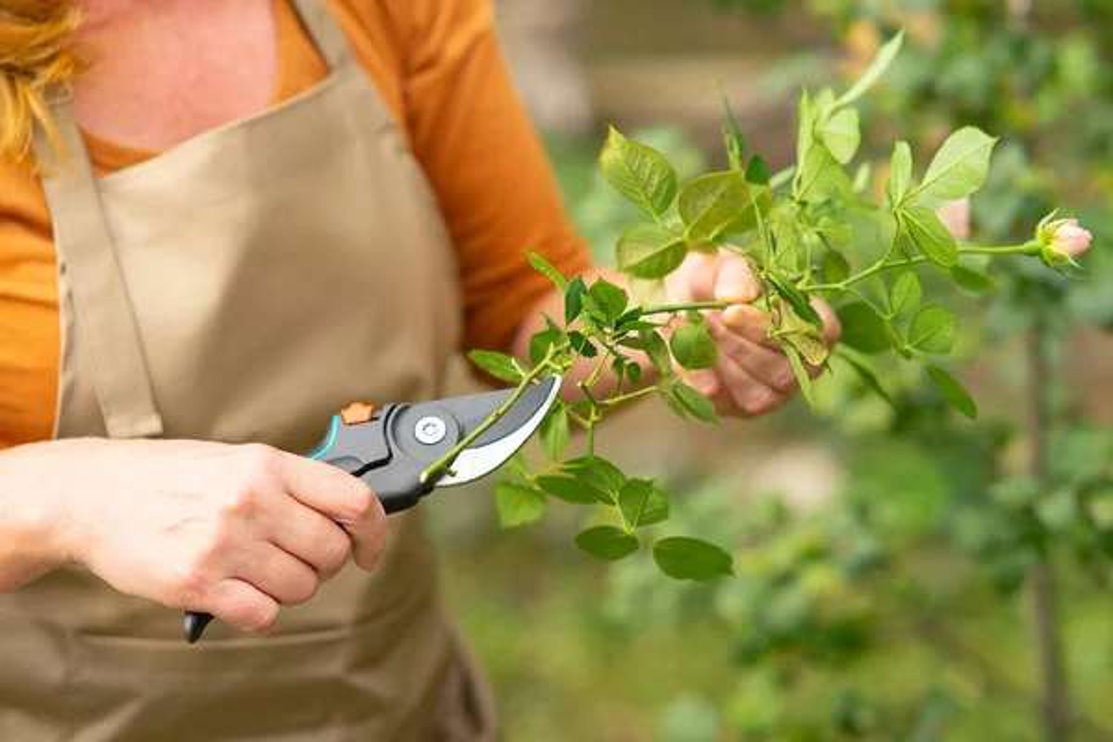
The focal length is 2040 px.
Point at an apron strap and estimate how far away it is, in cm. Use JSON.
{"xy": [95, 282], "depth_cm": 101.2}
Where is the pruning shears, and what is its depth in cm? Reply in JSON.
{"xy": [422, 447], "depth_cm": 92.1}
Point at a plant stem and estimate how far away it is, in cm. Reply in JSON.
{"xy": [490, 420], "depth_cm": 90.2}
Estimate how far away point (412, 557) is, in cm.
115.6
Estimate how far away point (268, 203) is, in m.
1.054
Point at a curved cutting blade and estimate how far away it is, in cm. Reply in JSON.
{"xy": [503, 433], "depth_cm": 91.7}
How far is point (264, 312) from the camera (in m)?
1.048
